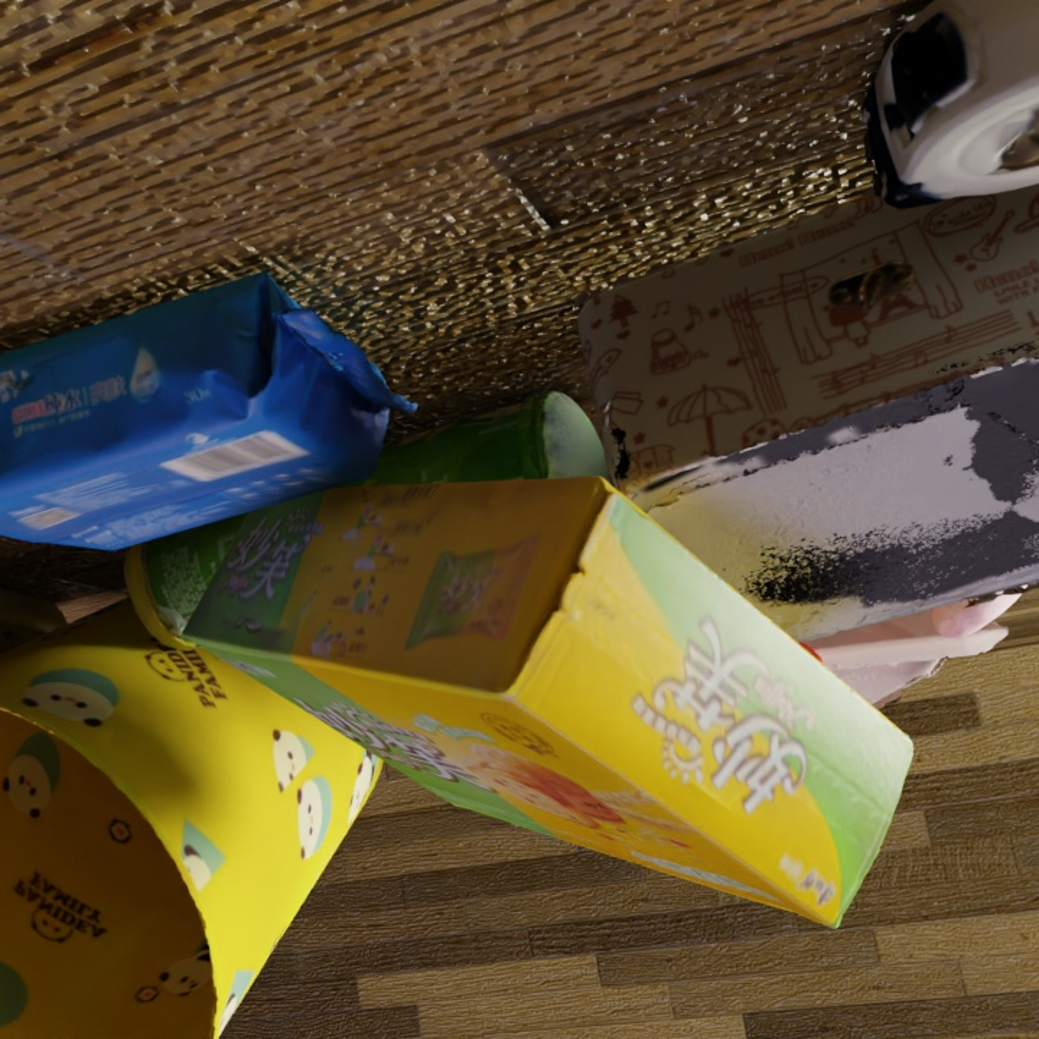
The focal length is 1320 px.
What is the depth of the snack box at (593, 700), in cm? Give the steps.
Edges: (248, 516), (897, 806)
True size ≈ 24.7 cm
Apparent size = √((897 - 248)² + (806 - 516)²) = 711 px
Depth = focal length · true size / apparent size = 1320 · 24.7 / 711 = 45.9 cm
